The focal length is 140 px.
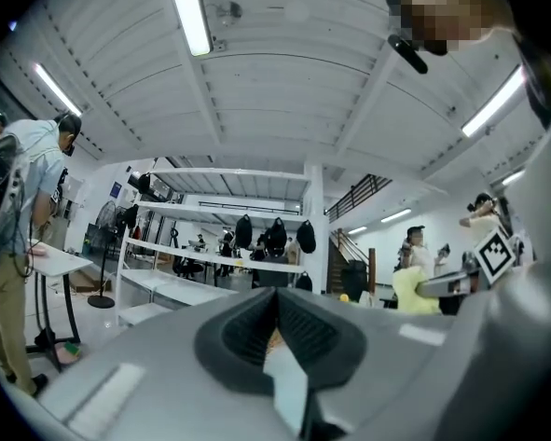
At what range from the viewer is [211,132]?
1.741 m

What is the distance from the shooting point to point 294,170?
4173mm

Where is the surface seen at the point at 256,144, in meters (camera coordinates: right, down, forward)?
(-0.289, -1.185, 2.023)

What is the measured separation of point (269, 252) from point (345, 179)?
5.752 metres

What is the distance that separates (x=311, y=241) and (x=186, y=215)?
138.4 cm

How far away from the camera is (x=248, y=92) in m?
1.321

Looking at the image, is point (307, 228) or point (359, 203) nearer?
point (307, 228)

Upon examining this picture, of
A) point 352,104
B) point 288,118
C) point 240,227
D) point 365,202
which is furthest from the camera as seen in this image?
point 365,202

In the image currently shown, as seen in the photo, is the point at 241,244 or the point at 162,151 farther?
the point at 162,151

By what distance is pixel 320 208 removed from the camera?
1698 mm

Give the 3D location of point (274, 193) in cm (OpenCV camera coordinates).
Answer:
(-1.1, -33.6, 171.8)

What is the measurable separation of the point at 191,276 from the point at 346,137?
11.776ft

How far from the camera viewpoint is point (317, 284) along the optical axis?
4.707 ft

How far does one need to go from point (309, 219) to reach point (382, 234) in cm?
483.9

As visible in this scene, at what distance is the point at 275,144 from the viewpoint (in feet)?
6.665

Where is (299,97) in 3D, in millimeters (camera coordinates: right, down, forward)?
(299, -1485, 1352)

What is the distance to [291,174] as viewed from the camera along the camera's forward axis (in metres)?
1.326

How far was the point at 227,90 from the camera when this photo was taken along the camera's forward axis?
4.209ft

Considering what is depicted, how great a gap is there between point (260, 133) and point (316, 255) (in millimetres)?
1936

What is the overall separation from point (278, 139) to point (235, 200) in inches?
135.59

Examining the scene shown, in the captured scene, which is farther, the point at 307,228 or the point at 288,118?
the point at 288,118

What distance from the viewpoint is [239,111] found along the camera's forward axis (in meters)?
1.585

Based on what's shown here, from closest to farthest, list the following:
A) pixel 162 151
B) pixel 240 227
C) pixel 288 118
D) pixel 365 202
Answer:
1. pixel 240 227
2. pixel 288 118
3. pixel 162 151
4. pixel 365 202
